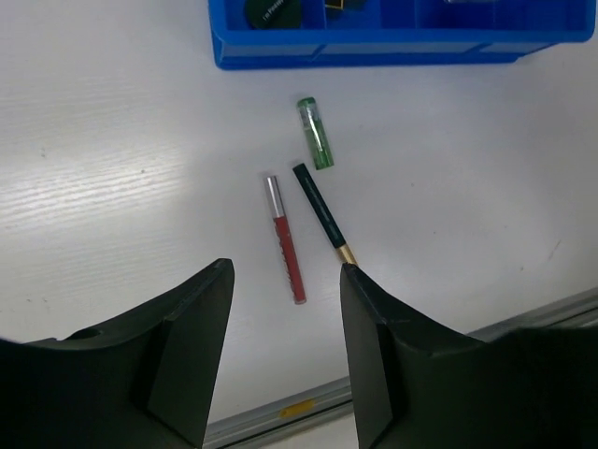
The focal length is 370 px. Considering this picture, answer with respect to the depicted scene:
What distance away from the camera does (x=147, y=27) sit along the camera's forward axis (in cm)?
31.1

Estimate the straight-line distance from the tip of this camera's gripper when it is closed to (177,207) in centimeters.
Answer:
21.8

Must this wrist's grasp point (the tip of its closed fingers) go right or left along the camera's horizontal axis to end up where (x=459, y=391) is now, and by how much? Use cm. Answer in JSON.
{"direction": "right", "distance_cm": 2.6}

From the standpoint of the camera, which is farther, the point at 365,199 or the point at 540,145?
the point at 540,145

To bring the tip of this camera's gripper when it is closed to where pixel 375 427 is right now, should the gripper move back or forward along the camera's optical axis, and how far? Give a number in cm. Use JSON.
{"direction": "back", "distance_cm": 6.8}

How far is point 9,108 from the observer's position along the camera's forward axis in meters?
0.292

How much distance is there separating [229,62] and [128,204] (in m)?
0.153

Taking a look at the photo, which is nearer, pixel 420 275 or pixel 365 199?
pixel 365 199

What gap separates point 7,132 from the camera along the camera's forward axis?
294 mm

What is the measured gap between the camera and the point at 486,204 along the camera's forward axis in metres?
0.429

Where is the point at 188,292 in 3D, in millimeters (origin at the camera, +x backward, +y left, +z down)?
(-106, 32, 19)

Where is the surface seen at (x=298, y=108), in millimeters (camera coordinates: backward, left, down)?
(-354, 0, -115)

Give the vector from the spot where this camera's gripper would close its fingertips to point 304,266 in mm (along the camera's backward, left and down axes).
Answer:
(-229, -11, 22)

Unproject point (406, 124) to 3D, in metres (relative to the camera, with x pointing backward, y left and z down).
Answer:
(-0.388, -0.114, -0.109)

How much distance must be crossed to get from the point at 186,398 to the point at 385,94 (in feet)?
1.170

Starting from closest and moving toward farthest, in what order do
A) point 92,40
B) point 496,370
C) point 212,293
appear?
1. point 496,370
2. point 212,293
3. point 92,40

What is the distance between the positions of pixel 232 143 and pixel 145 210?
0.099 meters

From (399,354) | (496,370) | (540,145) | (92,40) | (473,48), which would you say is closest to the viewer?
(496,370)

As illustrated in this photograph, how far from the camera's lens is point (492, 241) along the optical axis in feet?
1.441

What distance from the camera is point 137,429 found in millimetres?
71

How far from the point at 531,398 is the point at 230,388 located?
385 mm

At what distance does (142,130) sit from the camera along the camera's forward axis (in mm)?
321

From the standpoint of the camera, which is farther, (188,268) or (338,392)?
(338,392)

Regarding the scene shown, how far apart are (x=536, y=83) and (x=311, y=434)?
18.85 inches

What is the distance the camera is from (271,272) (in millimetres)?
370

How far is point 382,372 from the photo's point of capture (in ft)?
0.239

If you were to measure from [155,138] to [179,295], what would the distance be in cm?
25.9
